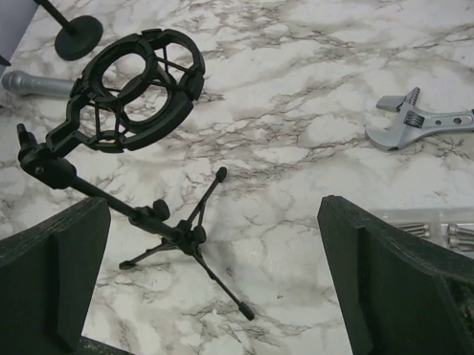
Prompt: Do you know how far the fingertips are from the red-handled adjustable wrench located at (456, 122), in cm? Return JSON.
Response: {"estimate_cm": 42.6}

